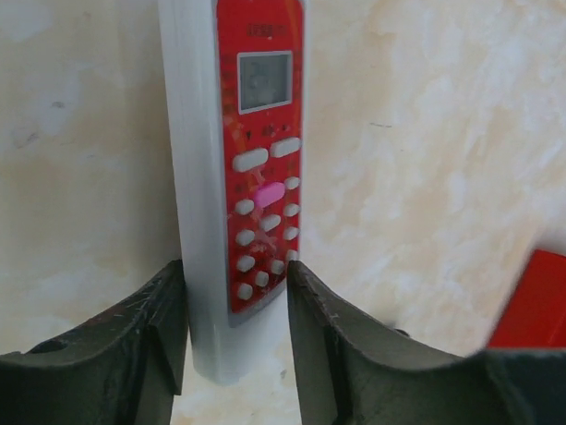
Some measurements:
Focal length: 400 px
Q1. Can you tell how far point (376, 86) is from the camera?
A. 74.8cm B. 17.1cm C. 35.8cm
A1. B. 17.1cm

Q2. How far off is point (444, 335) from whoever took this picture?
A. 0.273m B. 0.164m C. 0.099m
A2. A. 0.273m

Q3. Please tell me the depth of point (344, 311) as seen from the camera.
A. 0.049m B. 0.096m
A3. B. 0.096m

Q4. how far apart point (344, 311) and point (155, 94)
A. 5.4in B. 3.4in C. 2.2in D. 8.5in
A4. B. 3.4in

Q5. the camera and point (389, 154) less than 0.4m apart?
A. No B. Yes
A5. B. Yes

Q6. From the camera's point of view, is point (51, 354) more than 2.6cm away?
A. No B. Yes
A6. B. Yes

